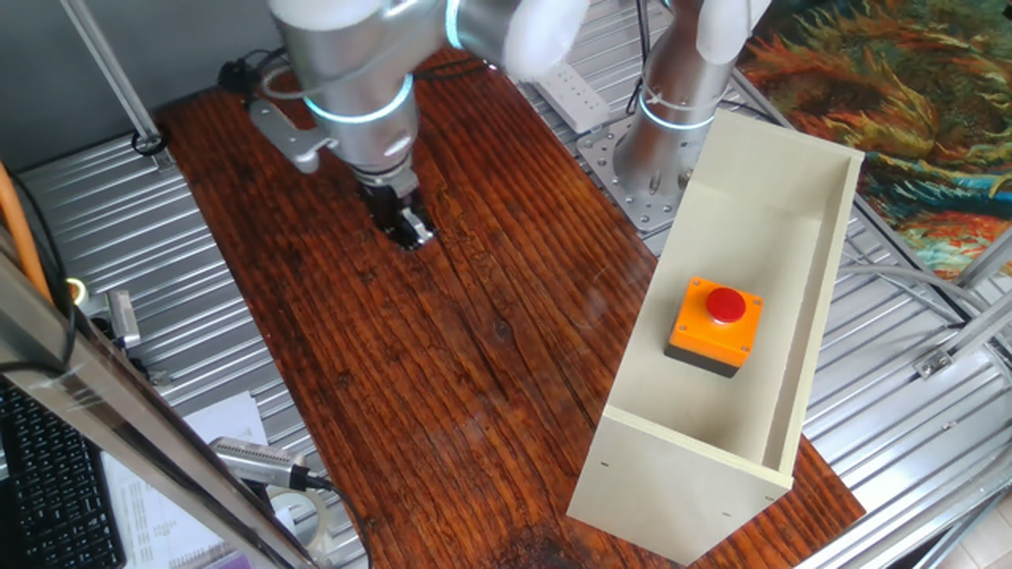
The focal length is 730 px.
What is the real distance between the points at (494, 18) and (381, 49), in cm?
9.6
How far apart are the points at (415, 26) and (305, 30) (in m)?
0.094
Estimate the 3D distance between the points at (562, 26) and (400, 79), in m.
0.152
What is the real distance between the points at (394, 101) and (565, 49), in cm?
16.0
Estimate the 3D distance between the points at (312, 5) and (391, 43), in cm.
8.2
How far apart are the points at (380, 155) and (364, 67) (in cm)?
12.1
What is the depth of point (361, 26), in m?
0.567
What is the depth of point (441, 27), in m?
0.624
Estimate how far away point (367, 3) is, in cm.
55.6
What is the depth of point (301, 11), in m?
0.543
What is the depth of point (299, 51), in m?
0.587
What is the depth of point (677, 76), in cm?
103.1
